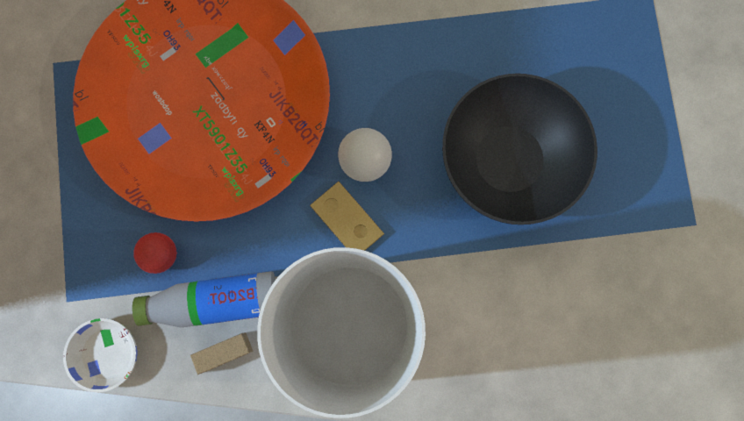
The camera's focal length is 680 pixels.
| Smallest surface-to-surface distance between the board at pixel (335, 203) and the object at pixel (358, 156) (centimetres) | 1.4 |
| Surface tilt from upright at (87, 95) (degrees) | 65 |
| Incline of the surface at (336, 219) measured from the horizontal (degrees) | 0 |
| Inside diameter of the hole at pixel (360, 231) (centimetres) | 1.5 |
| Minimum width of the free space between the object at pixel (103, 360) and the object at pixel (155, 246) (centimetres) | 5.9 |
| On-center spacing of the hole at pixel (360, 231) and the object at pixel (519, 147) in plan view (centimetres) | 18.2 |
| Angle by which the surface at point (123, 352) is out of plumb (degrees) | 90 |
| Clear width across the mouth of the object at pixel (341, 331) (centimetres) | 12.2 |
